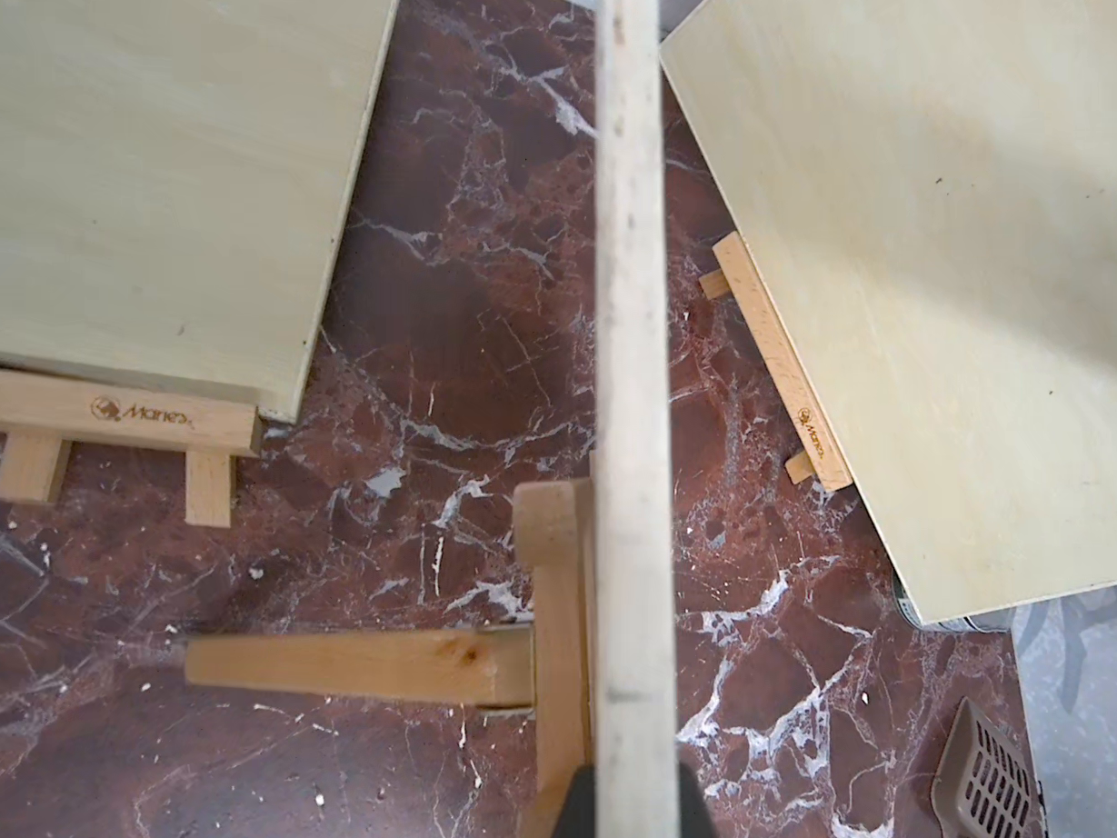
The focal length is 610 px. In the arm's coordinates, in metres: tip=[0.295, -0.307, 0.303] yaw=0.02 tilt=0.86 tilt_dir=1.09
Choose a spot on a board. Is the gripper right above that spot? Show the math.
Board: pixel (70, 98)
Where the gripper would land: (379, 675)
Error right in the picture ≈ -0.168 m
Error up in the picture ≈ 0.252 m
Picture right, in the arm's axes = (cos(yaw), sin(yaw)) = (cos(0.02), sin(0.02)) = (1.000, 0.020)
Picture up, in the arm's axes = (-sin(yaw), cos(yaw)) = (-0.020, 1.000)
Move = error right * picture right + error up * picture up = -0.168 * (1.000, 0.020) + 0.252 * (-0.020, 1.000) = (-0.173, 0.249) m
Target = tip + move = (0.295, -0.307) + (-0.173, 0.249) = (0.122, -0.058) m
Distance to move = sqrt((-0.173)^2 + 0.249^2) = 0.303 m
Lined up (within 0.02 m)? 0.303 >= 0.02, so no
